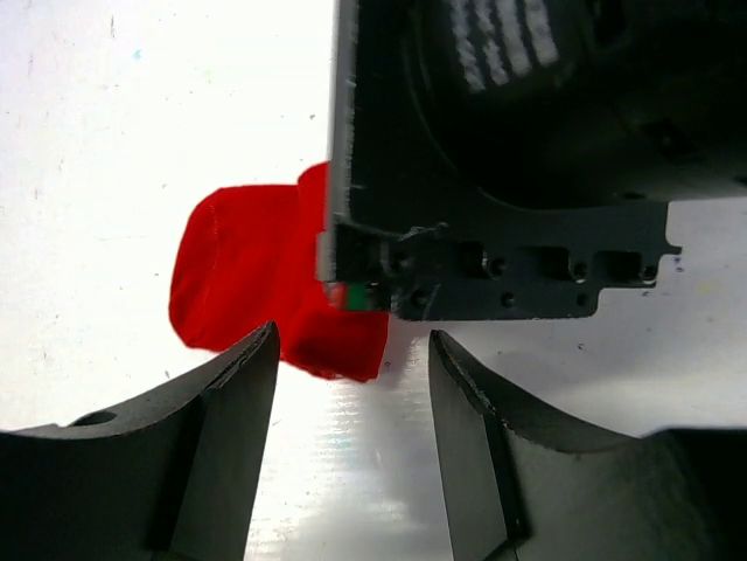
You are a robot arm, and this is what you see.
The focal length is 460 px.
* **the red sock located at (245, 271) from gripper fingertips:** 8.3 cm
